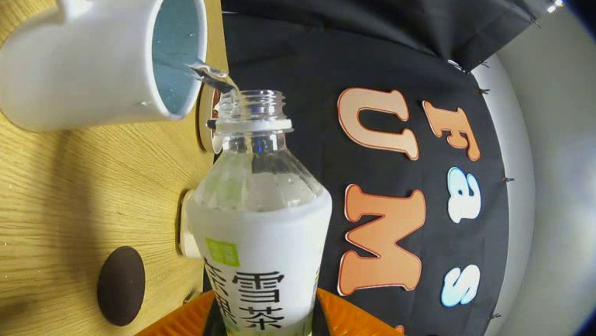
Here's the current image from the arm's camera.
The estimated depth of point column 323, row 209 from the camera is 9 centimeters.
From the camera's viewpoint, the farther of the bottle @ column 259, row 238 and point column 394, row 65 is point column 394, row 65.
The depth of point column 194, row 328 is 9 centimeters.
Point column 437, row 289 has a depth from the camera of 69 centimeters.
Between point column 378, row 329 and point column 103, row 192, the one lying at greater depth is point column 103, row 192.
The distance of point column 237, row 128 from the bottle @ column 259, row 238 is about 4 centimeters.
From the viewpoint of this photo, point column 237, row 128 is 9 centimeters away.
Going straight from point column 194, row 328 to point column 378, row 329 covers 8 centimeters.
